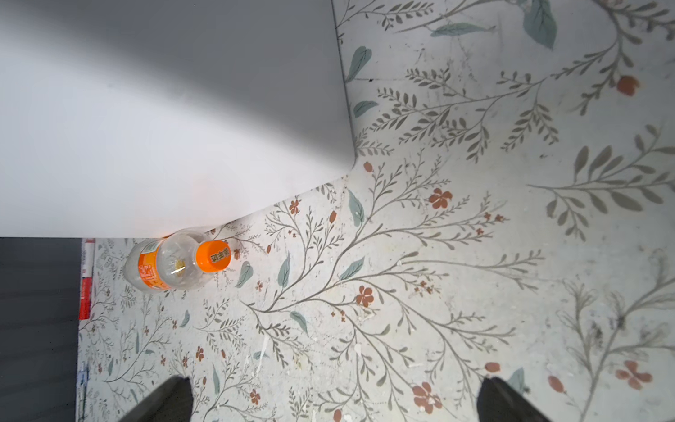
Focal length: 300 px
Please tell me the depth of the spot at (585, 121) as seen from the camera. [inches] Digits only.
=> 6.6
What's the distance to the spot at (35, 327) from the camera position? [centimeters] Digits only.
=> 61.7
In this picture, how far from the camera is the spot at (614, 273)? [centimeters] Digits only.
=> 15.3
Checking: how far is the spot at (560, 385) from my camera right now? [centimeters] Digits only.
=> 16.0
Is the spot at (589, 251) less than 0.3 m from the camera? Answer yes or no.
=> Yes.
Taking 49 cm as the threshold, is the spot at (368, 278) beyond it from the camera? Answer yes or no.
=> No.
